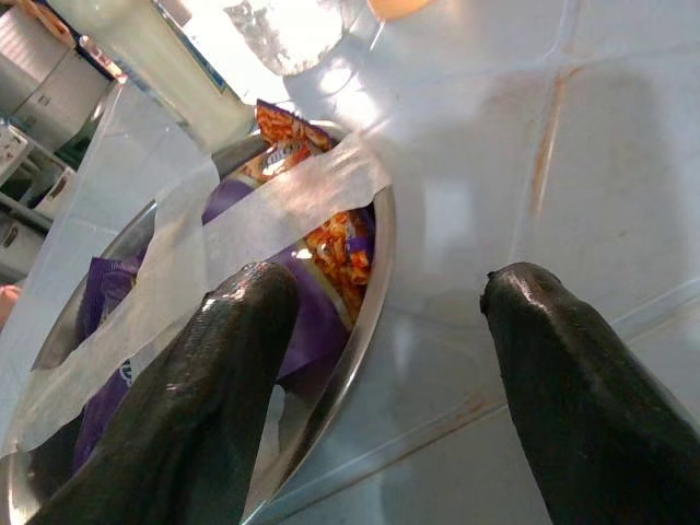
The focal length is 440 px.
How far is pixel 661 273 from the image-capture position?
0.312 feet

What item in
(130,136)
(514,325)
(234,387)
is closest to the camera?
(234,387)

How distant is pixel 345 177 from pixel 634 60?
0.307ft

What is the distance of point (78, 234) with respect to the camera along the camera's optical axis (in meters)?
0.34

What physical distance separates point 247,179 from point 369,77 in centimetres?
9.3

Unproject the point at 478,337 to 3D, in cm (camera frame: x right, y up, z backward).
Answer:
(3.1, -2.0, -10.7)

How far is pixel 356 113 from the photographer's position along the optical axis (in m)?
0.21

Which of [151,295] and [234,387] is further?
[151,295]

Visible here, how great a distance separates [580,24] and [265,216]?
5.05 inches

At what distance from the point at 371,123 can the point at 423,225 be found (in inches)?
2.89

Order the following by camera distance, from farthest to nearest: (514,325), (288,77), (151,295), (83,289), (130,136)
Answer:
(130,136) → (288,77) → (83,289) → (151,295) → (514,325)

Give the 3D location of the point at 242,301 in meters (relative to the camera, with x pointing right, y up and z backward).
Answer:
(-0.019, -0.008, -0.078)

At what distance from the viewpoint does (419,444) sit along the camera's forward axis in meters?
0.10

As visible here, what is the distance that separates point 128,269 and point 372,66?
0.15 m

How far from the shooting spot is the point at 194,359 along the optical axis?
6.5 centimetres

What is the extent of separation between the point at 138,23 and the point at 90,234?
173mm

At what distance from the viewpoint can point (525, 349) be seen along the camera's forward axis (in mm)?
83

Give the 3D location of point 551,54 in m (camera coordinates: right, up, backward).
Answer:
(0.070, 0.071, -0.155)

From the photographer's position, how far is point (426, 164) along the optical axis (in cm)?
15.7

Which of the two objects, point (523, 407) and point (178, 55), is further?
point (178, 55)

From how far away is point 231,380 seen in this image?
0.07 metres

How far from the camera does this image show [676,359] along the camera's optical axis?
0.264 feet

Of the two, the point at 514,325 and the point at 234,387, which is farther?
the point at 514,325
